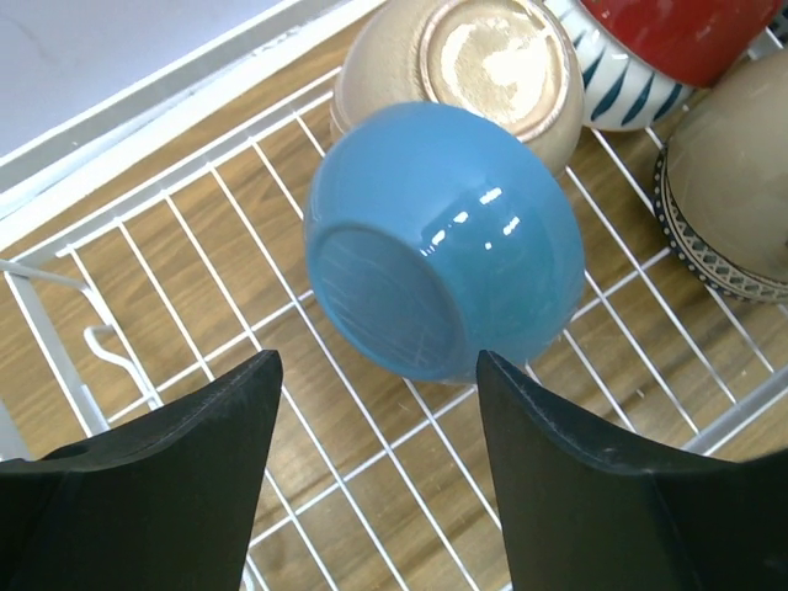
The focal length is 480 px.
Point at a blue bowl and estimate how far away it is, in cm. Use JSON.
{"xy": [445, 245], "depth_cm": 14.7}
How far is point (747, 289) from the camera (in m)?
0.233
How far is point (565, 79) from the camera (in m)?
0.181
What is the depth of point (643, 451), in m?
0.073
